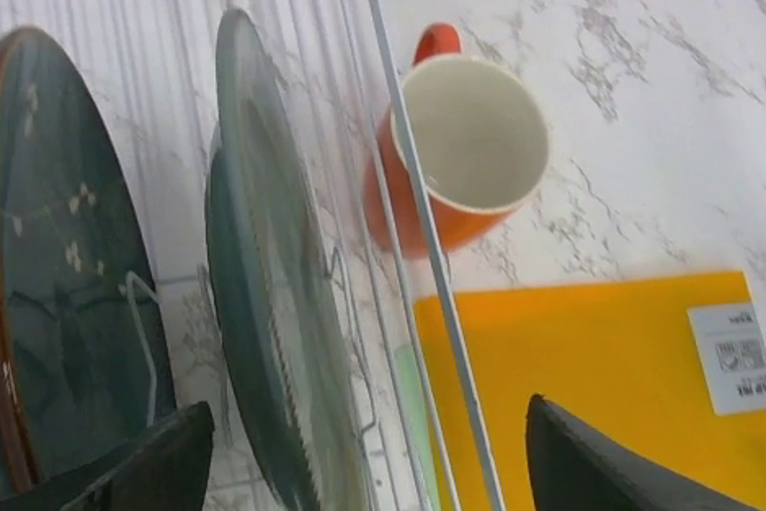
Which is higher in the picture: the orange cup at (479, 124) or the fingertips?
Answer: The orange cup at (479, 124)
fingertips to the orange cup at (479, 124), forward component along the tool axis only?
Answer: Approximately 216 millimeters
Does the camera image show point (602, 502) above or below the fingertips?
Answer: Below
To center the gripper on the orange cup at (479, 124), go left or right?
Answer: Right
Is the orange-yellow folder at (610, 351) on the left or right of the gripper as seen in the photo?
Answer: Right
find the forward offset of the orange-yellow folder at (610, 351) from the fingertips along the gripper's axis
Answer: Approximately 169 millimeters
